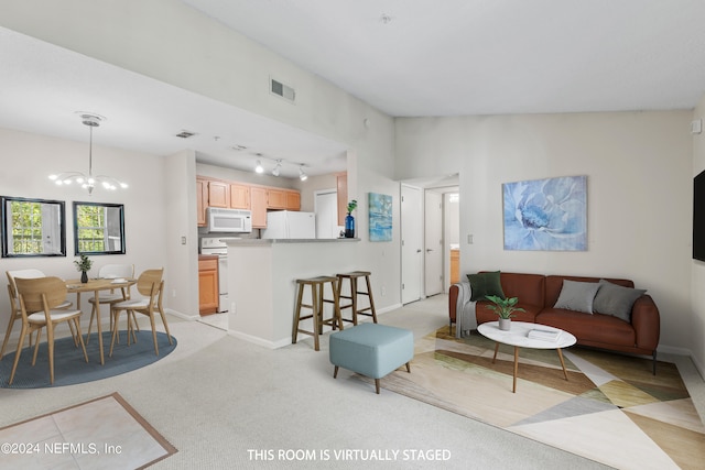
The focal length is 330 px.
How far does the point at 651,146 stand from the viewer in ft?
11.1

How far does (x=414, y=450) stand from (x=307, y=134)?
3.29m

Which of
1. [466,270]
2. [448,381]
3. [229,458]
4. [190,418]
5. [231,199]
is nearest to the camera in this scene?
[229,458]

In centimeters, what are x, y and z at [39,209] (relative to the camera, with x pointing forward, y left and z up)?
(410, 388, 31)

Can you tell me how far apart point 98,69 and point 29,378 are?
2601 mm

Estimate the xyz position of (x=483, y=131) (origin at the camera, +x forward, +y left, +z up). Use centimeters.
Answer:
(445, -176, 139)

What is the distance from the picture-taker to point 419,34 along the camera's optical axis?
2701 millimetres

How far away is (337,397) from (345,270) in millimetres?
2105

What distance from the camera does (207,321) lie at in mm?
4656

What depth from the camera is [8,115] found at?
3.36 metres

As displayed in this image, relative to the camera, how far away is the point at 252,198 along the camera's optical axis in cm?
612

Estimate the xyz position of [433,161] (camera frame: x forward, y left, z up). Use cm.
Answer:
(492, -120, 110)

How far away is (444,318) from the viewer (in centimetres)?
465

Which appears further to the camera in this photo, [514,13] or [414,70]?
[414,70]

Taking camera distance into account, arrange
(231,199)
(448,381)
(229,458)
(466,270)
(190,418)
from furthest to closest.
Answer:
(231,199)
(466,270)
(448,381)
(190,418)
(229,458)

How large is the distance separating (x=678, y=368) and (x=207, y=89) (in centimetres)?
482

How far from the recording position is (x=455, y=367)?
2.97 metres

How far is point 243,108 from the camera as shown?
3.16 m

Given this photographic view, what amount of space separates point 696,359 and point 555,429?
209 cm

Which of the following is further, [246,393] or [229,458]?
[246,393]

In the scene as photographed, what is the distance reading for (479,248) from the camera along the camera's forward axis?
4.49 m

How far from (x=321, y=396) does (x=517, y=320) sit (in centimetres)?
219

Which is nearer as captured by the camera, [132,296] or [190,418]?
[190,418]
